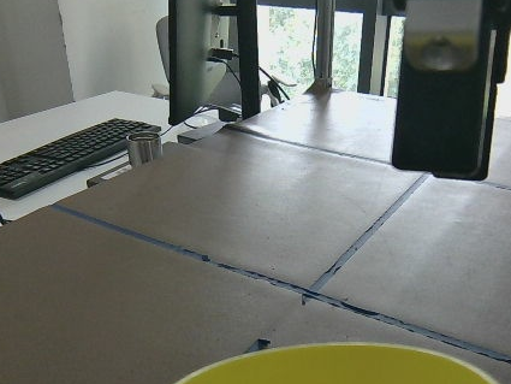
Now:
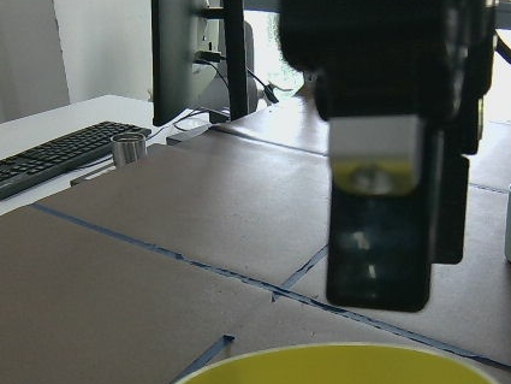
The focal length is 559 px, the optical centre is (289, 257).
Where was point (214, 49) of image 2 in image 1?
[225, 47]
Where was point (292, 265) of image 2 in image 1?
[320, 266]
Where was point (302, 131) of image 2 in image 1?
[316, 130]
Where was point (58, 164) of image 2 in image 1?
[70, 162]
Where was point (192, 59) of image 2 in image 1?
[206, 57]
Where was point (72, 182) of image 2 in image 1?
[89, 182]
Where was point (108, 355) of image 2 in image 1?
[144, 360]
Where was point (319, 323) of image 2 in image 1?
[350, 326]
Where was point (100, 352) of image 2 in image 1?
[135, 356]
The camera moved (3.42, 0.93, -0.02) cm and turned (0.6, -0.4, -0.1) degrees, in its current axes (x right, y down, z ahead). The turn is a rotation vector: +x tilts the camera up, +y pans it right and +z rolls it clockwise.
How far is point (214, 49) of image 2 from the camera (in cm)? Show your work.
Match in image 1: (225, 47)
Lens distortion: small
With the camera's turn undone = (225, 47) rotated by (-0.6, 0.4, 0.1) degrees = (230, 54)
Disparity in x = 230 - 214 = 16 px
Pixels from centre = 230 - 289 = -59 px
Depth = (focal length * move right - pixels from centre * move ahead) / disparity = (559 * 3.42 - (-59) * (-0.02)) / 16 = (1911.78 - 1.18) / 16 = 1910.6 / 16 = 119.4 cm
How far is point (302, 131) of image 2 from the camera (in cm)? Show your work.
Match in image 1: (316, 130)
Lens distortion: small
With the camera's turn undone = (316, 130) rotated by (-0.6, 0.4, 0.1) degrees = (320, 136)
Disparity in x = 320 - 302 = 18 px
Pixels from centre = 320 - 289 = 31 px
Depth = (focal length * move right - pixels from centre * move ahead) / disparity = (559 * 3.42 - 31 * (-0.02)) / 18 = (1911.78 - (-0.62)) / 18 = 1912.4 / 18 = 106.2 cm
